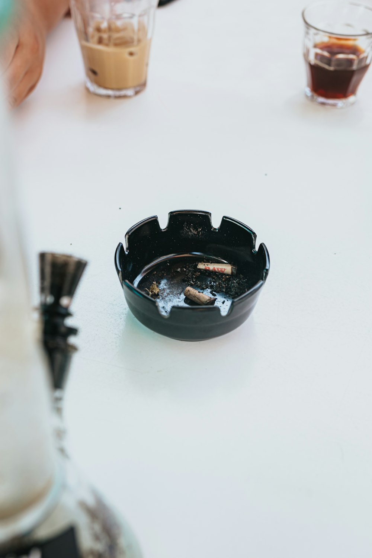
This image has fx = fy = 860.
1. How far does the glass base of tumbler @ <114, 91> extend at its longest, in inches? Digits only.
2.0
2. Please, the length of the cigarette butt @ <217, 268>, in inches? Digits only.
1.0
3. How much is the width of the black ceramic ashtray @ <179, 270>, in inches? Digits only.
3.9
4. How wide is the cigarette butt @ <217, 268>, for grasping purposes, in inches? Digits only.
0.3
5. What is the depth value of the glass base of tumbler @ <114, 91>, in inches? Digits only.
30.9
